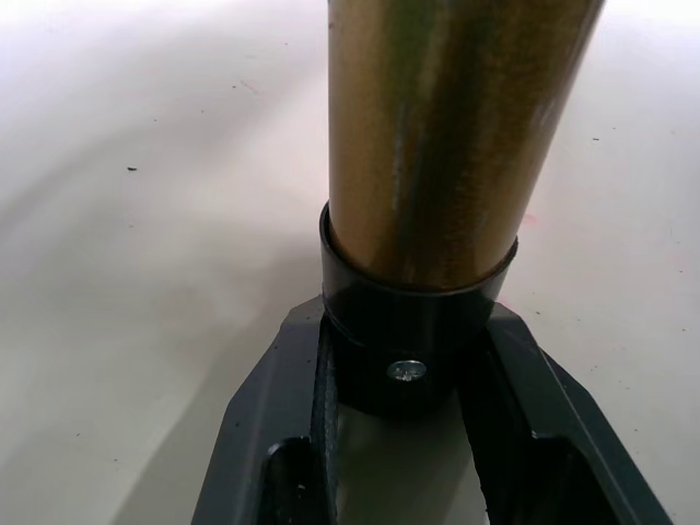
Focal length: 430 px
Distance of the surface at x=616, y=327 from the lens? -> about 4.0 inches
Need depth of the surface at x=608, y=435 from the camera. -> about 2.4 inches
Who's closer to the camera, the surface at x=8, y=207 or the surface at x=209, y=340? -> the surface at x=209, y=340
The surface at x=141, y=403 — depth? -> about 3.5 inches
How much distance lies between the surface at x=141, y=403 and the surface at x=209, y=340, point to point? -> about 0.7 inches
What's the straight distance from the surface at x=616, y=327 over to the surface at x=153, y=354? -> about 4.2 inches
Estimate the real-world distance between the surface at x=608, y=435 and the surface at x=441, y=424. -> about 1.3 inches
